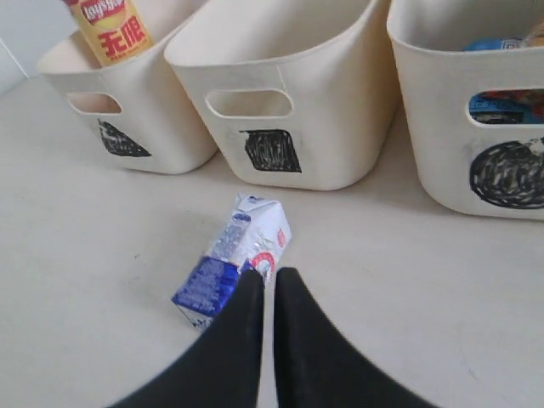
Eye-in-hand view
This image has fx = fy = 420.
Query: Can you see whether the spot at pixel (39, 253) or the spot at pixel (512, 99) is farther from the camera? Format: JSON
Result: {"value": "spot at pixel (39, 253)"}
Query: Can you see whether the spot at pixel (55, 318) or the spot at pixel (358, 93) is farther from the camera? Format: JSON
Result: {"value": "spot at pixel (55, 318)"}
Query: How far from the camera would you say the spot at pixel (445, 216) is, in inches? Format: JSON
Result: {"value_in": 13.0}
Query: Depth of the spot at pixel (352, 210) from the viewer, in inches? Format: JSON
Result: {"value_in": 14.4}
